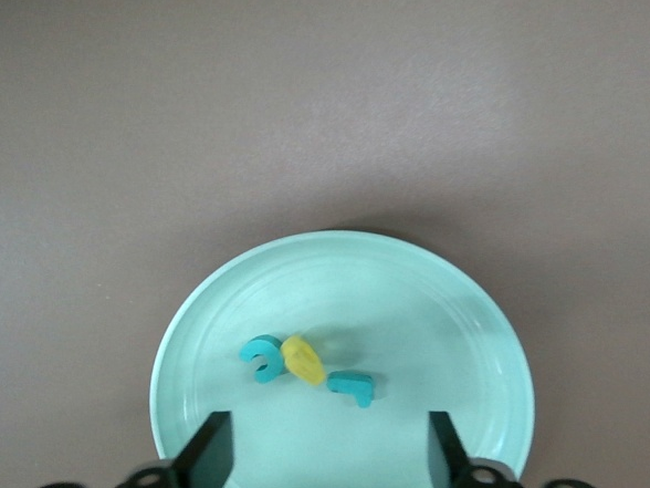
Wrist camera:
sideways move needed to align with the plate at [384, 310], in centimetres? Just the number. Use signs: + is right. 2.4
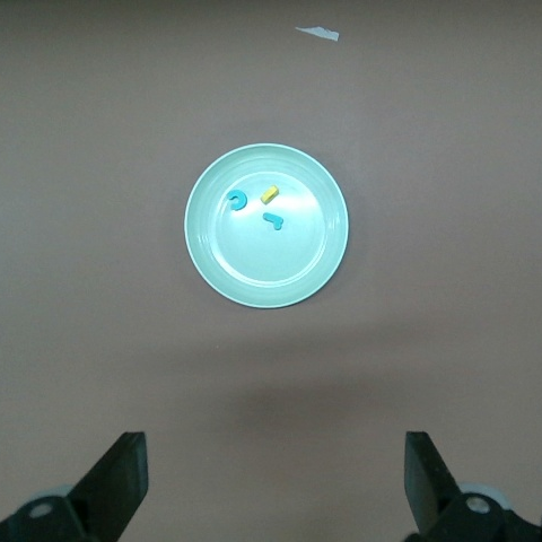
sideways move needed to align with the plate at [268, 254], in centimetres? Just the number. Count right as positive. -3.7
